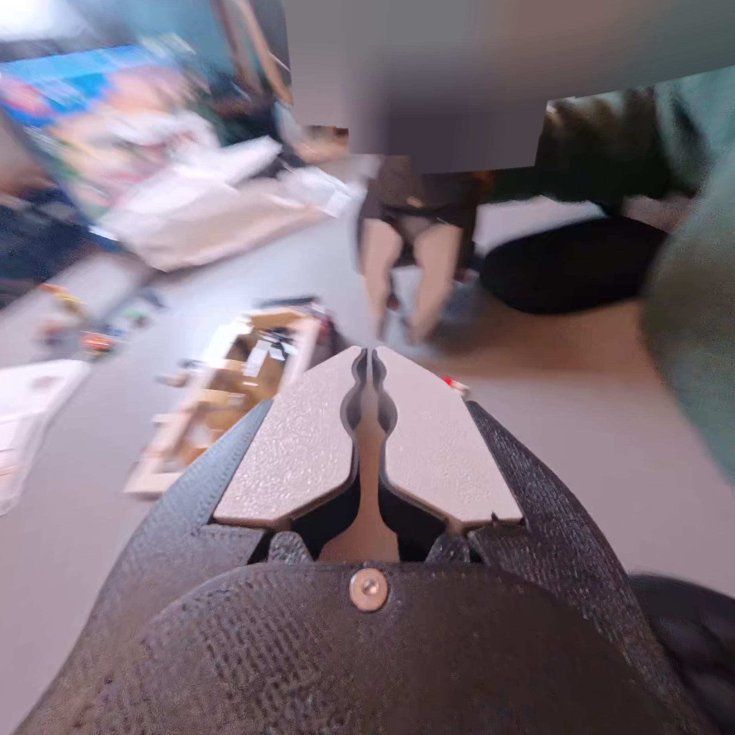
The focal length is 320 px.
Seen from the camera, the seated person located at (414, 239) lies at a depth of 0.254 meters.
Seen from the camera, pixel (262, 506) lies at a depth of 0.066 meters.
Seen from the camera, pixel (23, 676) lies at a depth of 0.151 meters.
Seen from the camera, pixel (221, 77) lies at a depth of 1.109 meters.
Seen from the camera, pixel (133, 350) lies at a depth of 0.332 meters.
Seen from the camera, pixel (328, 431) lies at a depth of 0.085 meters.
